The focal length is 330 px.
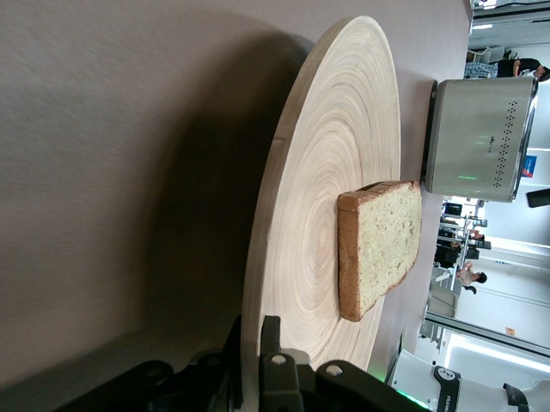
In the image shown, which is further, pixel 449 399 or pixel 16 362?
pixel 449 399

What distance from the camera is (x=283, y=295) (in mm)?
203

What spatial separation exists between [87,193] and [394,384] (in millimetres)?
834

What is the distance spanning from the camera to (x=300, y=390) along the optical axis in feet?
0.326

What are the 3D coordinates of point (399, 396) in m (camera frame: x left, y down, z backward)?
(-0.035, 0.054, -0.096)

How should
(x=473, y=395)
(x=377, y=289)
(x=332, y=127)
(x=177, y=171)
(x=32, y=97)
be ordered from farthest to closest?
(x=473, y=395) > (x=377, y=289) > (x=332, y=127) > (x=177, y=171) > (x=32, y=97)

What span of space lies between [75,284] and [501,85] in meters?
0.744

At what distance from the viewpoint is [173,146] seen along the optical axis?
14.2cm

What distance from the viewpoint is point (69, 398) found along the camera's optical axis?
0.391ft

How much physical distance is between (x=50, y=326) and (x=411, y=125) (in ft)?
1.865

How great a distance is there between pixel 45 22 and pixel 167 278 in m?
0.103

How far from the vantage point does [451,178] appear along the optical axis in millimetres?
690

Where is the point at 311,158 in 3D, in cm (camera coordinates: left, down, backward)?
(-2.1, -3.2, -21.0)

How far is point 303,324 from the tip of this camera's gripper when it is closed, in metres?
0.084

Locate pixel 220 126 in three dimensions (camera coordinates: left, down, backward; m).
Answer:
(0.028, -0.041, -0.164)

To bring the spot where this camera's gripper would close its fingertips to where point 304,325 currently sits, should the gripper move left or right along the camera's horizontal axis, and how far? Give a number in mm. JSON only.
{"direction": "right", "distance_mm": 30}

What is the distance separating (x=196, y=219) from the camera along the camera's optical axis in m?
0.159

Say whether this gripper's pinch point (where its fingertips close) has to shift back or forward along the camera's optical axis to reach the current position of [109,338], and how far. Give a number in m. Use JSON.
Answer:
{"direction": "back", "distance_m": 0.034}

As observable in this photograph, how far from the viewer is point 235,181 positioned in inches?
7.05

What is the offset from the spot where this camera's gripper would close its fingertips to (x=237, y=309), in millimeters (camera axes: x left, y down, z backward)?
(14, -2, -35)

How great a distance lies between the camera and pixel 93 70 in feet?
0.361

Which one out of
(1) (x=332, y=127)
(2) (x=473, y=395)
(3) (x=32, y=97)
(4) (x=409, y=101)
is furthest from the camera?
(2) (x=473, y=395)

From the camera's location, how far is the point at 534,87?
1.975ft

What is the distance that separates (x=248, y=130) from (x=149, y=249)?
8.4cm

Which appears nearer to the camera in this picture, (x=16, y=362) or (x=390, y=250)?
(x=16, y=362)

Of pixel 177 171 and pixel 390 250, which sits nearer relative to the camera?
pixel 177 171
